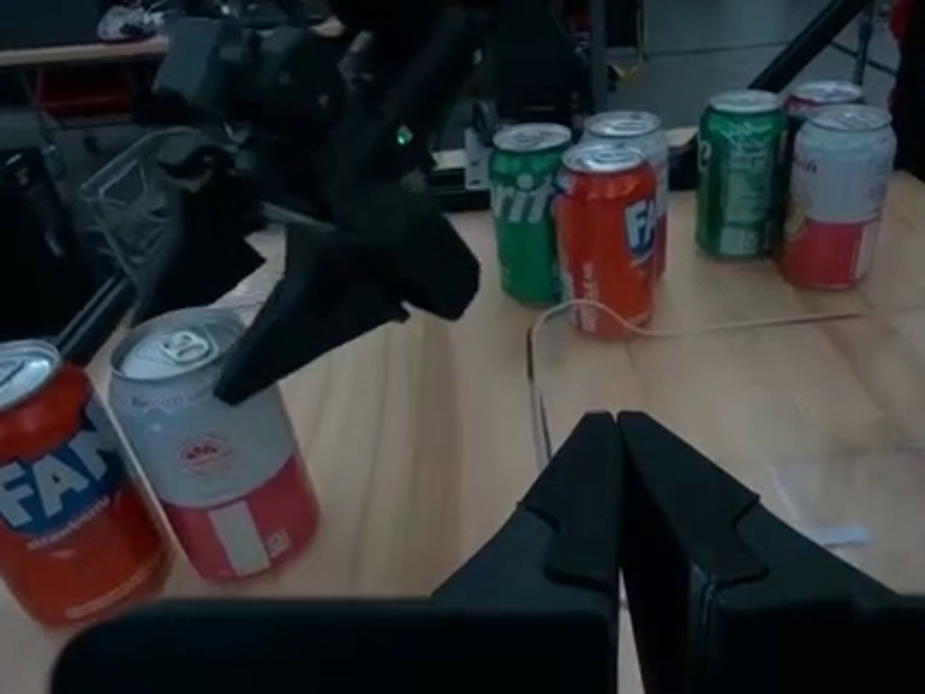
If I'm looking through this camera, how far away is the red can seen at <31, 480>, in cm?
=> 28.1 cm
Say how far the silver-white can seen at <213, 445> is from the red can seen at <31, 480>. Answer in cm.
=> 7.0 cm
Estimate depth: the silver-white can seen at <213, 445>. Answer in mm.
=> 292 mm
